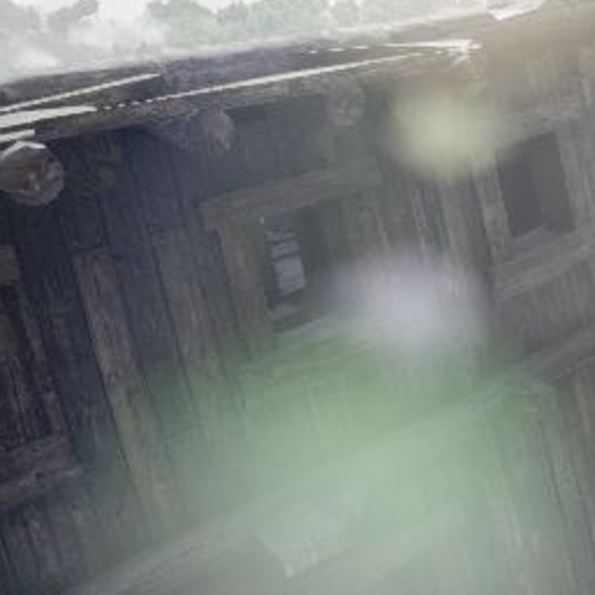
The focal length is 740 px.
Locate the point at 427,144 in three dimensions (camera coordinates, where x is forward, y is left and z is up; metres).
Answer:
(5.51, -1.01, 1.18)

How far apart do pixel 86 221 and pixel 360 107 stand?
1830mm

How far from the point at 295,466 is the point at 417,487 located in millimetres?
1062

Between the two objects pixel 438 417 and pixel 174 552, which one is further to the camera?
pixel 438 417

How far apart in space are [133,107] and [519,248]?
12.3ft

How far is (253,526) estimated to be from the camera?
5.11 m

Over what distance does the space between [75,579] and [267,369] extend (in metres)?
1.60

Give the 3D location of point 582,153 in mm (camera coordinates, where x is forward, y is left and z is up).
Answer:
(6112, -2521, 1269)

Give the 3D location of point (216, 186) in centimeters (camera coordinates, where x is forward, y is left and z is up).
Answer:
(496, 49, 75)

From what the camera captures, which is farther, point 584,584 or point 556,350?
point 584,584

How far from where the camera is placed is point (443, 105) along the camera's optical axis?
18.0 ft

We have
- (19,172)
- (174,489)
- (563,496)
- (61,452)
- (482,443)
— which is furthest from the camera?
(563,496)

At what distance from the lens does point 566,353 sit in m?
6.12

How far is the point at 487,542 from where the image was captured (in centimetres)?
611

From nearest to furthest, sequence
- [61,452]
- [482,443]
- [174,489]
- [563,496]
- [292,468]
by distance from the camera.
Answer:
[61,452] < [174,489] < [292,468] < [482,443] < [563,496]

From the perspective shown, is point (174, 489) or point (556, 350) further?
point (556, 350)

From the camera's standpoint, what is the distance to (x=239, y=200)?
491cm

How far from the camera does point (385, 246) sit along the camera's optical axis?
5469 mm

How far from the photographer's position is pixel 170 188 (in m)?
4.84

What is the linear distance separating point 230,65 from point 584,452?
14.5ft

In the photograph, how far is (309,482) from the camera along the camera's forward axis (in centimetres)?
532

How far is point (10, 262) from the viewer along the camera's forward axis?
4459 mm

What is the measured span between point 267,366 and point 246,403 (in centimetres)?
27
